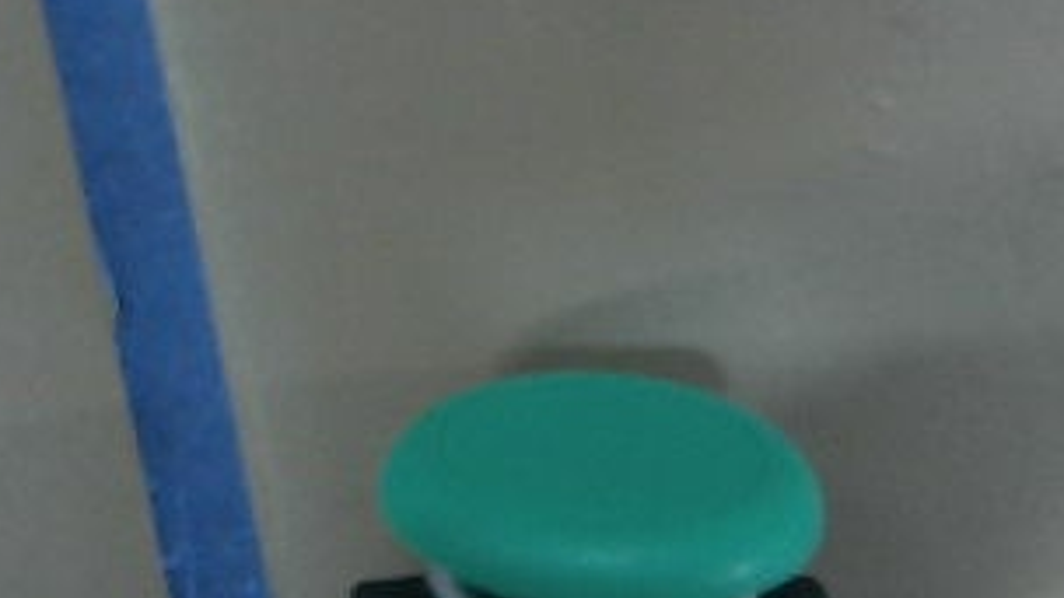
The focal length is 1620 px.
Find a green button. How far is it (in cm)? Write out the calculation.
Pixel: (568, 494)
Edge pixels: (383, 494), (820, 494)
Span in pixels = 820 − 383 = 437 px
Real span ≈ 4.1 cm
Depth = focal length × real span / span in pixels = 1620 × 4.1 / 437 = 15.2 cm
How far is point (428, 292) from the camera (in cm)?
17.1
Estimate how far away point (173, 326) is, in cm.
17.0
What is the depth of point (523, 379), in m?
0.167
